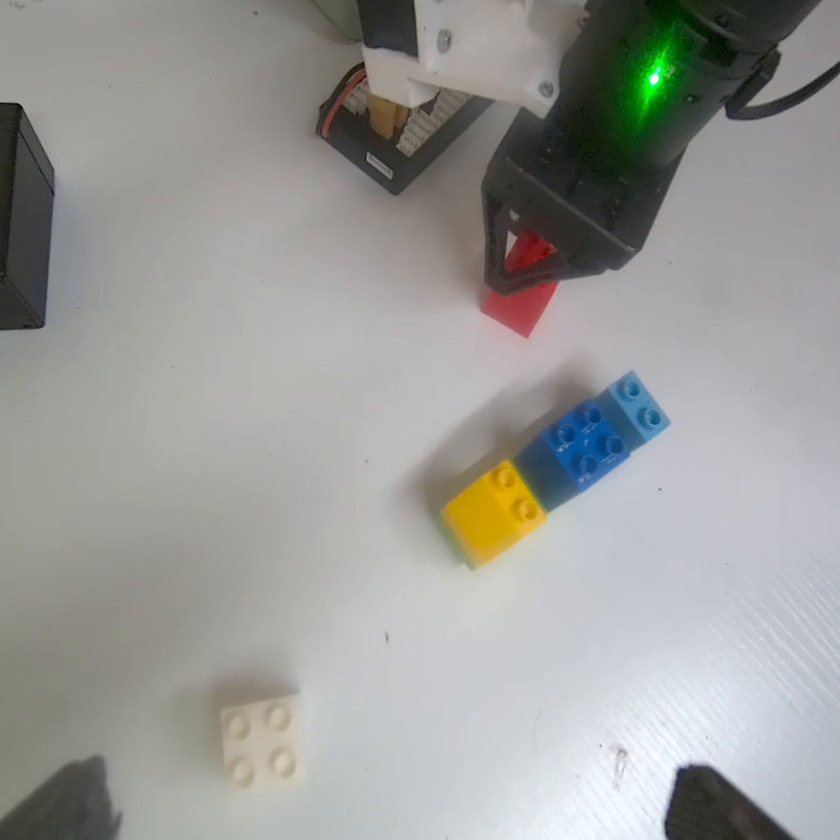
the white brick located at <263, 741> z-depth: 226 mm
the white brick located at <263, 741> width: 31 mm
